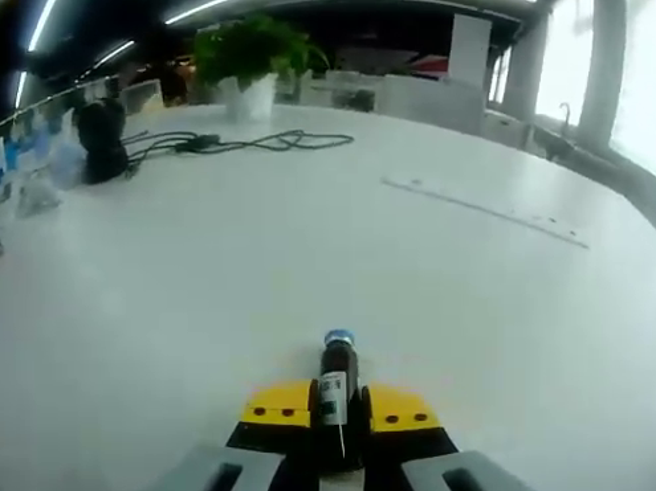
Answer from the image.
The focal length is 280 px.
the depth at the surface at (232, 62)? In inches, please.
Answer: 21.7
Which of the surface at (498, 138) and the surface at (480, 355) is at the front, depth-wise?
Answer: surface at (480, 355)
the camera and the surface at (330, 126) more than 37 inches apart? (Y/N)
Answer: N.
